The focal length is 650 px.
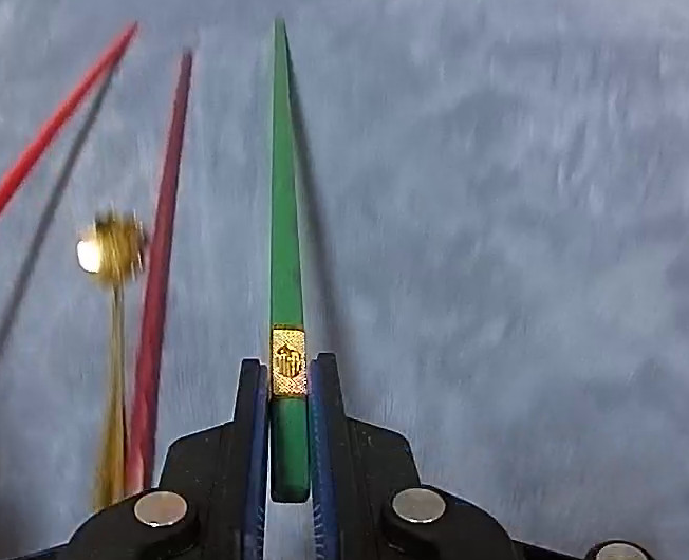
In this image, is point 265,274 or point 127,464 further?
point 265,274

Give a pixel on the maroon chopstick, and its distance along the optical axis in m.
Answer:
[166,205], 0.243 m

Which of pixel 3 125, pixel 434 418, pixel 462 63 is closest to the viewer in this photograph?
pixel 434 418

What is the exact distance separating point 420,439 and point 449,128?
0.114m

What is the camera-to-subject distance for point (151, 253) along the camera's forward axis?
23.2 cm

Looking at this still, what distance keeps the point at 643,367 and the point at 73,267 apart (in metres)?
0.204

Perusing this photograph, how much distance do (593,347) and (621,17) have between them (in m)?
0.149

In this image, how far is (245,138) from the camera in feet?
0.830

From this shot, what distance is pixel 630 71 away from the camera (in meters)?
0.229

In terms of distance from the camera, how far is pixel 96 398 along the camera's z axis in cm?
21.0

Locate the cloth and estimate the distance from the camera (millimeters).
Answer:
[655,142], 212 millimeters

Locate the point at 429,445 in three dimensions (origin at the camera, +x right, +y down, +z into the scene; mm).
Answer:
(24, 47, 182)

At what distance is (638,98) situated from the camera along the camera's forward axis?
223mm

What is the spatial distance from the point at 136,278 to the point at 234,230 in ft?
0.132

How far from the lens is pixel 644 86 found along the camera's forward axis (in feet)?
0.739

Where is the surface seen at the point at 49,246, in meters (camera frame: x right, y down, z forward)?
(-0.120, -0.012, 0.248)

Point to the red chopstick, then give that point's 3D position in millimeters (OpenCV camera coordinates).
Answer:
(22, 173), at (-145, -46, 267)

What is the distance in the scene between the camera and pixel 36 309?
0.234m

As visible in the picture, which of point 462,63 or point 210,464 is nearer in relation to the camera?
point 210,464

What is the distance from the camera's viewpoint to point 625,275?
0.192 m

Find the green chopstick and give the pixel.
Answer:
[283,185]
